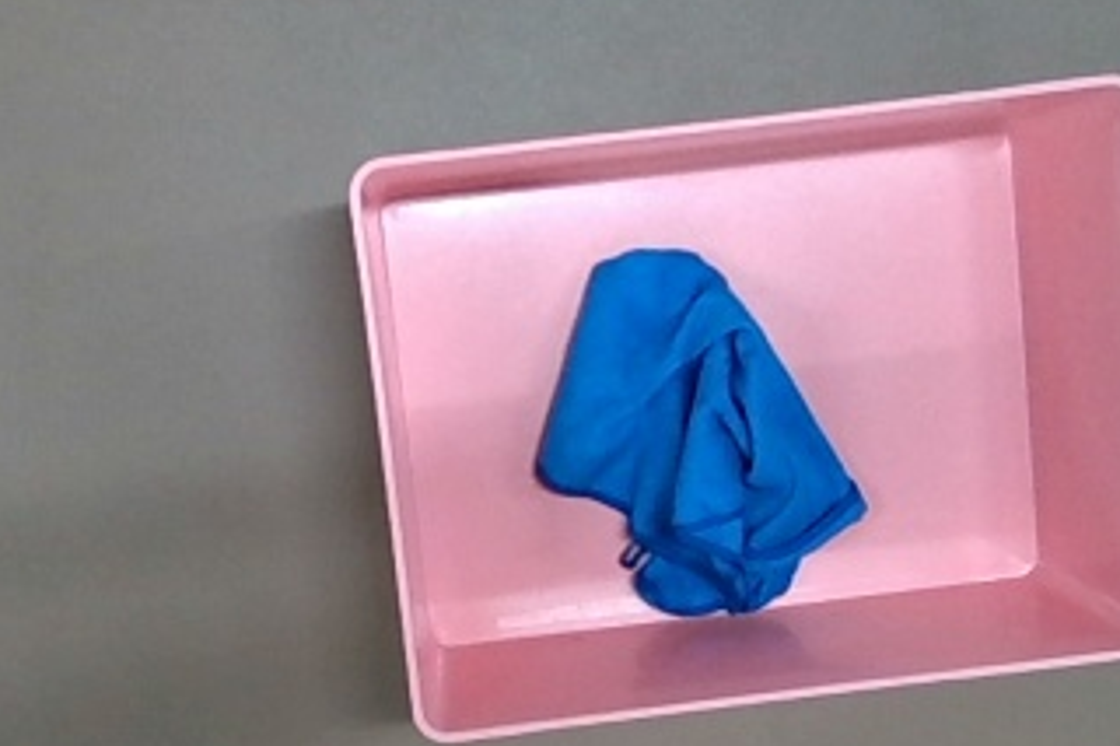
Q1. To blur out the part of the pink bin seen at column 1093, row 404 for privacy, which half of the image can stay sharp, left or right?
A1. left

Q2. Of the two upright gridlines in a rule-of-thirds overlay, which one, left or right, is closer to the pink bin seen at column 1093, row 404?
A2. right

